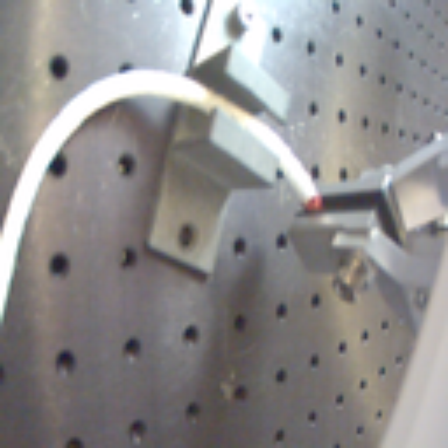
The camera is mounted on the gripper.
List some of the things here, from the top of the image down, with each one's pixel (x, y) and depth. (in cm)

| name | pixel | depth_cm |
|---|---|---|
| gray metal bracket | [232, 43] | 14.9 |
| gray metal bracket | [208, 159] | 12.7 |

